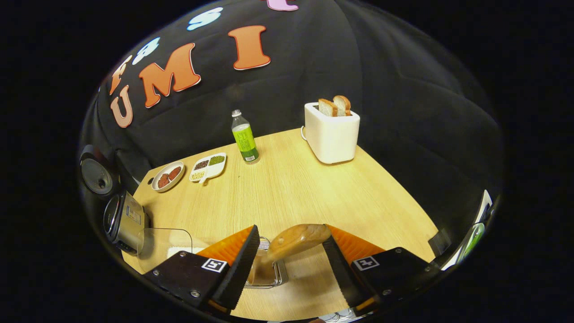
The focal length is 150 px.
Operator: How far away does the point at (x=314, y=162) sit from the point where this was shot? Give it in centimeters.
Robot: 48.4cm
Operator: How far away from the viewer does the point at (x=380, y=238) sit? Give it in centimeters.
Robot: 21.9cm
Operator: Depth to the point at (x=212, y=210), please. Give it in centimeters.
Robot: 36.0cm
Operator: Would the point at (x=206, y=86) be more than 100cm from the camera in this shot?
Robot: no
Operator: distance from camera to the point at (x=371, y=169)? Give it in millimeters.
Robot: 403mm
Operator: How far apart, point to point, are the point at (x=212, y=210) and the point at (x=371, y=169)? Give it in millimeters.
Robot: 507mm
